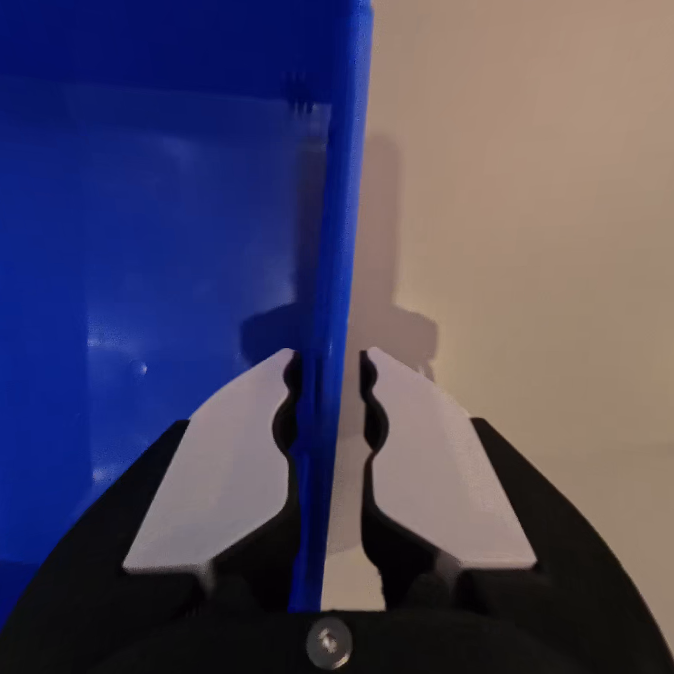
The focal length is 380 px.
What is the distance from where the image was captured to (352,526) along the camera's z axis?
212mm

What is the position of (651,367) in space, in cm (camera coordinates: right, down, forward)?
(16.2, 1.7, 19.7)

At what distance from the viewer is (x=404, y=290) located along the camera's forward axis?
19.6 centimetres

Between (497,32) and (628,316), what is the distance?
144mm

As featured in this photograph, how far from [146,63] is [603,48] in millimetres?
193

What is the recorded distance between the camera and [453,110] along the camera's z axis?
186mm

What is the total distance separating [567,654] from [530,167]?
0.193 m

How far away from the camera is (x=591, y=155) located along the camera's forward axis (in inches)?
7.33

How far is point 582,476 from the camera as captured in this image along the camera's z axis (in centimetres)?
20.5

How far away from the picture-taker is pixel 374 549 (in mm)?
72

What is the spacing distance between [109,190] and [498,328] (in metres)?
0.201

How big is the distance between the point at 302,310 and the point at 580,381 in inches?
5.87

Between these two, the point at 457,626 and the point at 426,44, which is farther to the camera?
the point at 426,44

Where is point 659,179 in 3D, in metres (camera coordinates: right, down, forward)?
(0.150, -0.071, 0.186)

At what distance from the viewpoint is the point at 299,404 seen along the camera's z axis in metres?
0.162

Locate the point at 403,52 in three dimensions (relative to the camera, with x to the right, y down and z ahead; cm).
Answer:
(3.0, -12.3, 18.4)

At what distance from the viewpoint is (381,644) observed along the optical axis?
46mm

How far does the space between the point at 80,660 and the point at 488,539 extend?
6.4 centimetres

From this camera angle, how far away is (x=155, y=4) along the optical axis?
13.6cm
